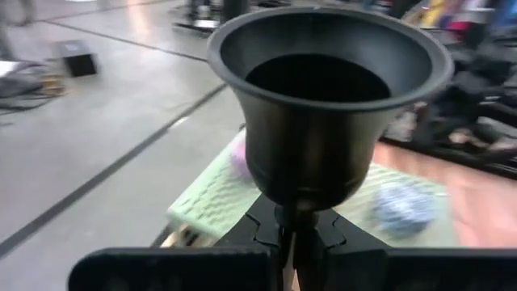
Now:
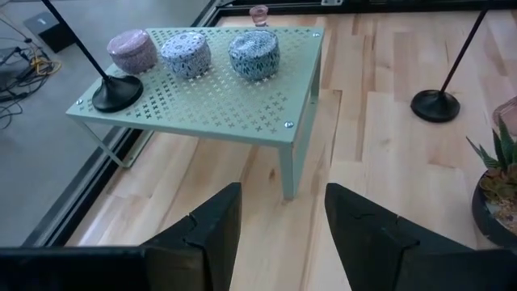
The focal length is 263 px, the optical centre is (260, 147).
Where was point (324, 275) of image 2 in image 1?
out of view
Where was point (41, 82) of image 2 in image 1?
[44, 101]
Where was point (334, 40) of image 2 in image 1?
hidden
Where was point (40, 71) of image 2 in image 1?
[47, 90]
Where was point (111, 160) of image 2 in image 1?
hidden
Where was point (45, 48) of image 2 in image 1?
[62, 71]
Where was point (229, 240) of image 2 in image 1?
on the gripper
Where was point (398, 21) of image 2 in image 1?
[461, 172]
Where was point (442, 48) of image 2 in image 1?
[514, 215]
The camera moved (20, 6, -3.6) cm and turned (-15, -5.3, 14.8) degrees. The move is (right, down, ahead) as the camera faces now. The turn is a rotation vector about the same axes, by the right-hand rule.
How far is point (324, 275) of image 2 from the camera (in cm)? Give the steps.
Match in image 1: out of view, so can't triangulate
Estimated depth ~ 30.5 cm
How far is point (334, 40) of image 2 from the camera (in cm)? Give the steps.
Match in image 1: hidden, so can't triangulate
Estimated depth ~ 57.9 cm
